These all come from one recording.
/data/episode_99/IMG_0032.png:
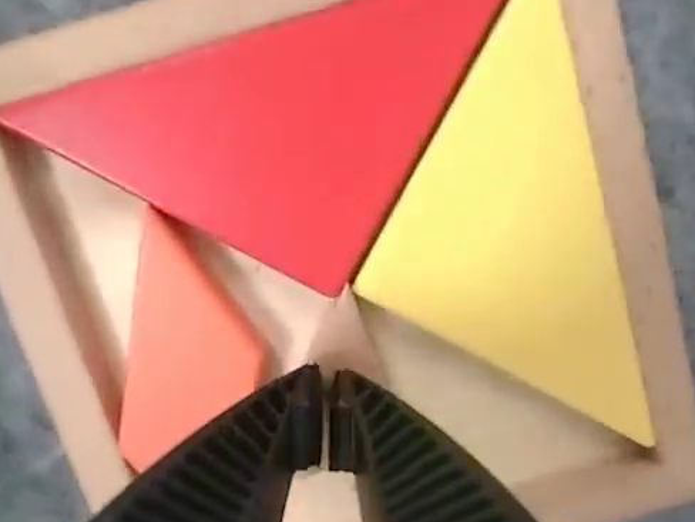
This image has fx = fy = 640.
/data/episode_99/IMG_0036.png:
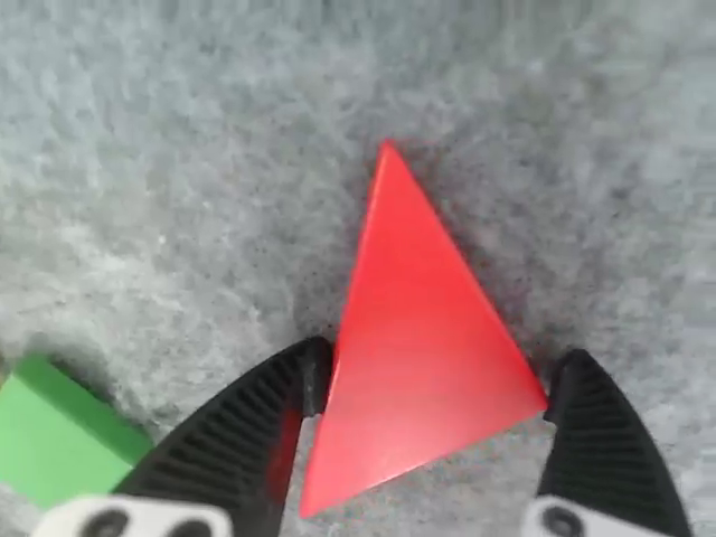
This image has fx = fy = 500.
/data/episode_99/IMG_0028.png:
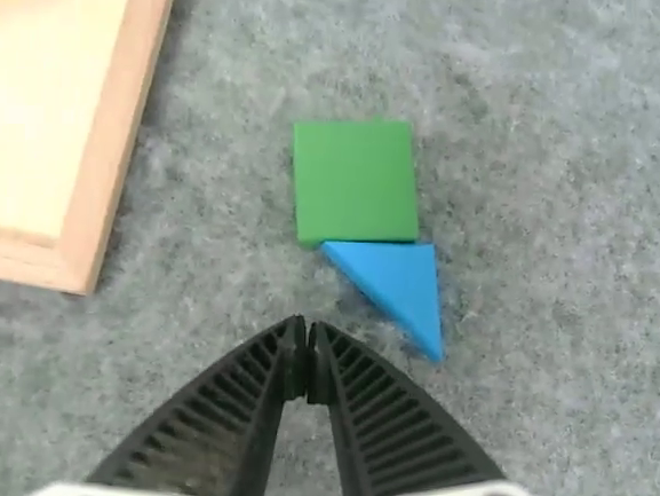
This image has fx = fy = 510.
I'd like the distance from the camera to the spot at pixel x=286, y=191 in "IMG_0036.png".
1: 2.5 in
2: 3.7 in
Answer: 2
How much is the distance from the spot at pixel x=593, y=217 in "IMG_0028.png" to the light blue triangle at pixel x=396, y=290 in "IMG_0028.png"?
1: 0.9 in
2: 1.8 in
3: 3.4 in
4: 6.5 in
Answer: 3
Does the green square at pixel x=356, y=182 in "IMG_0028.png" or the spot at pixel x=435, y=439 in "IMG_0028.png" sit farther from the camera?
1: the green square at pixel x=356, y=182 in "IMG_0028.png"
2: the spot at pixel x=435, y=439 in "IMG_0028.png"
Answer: 1
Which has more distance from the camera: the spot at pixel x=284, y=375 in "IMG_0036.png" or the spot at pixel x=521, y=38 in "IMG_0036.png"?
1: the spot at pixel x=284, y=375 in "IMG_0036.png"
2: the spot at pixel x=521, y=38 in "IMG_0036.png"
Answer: 1
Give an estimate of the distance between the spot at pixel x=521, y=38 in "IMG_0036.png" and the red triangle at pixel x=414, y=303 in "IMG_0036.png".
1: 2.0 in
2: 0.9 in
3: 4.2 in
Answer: 1
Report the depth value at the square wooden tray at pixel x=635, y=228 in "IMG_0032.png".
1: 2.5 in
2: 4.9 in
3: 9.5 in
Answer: 2
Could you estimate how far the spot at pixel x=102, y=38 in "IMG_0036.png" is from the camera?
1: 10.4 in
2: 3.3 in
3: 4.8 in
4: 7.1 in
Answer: 2
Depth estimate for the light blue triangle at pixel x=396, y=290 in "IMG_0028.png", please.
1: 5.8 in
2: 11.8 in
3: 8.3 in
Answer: 1
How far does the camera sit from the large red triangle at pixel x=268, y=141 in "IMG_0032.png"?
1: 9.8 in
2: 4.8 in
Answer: 2
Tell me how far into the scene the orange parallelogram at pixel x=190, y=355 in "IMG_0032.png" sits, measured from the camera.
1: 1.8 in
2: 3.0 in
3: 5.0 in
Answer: 3
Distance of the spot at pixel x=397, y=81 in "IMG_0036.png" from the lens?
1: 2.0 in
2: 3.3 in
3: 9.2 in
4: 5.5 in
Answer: 2
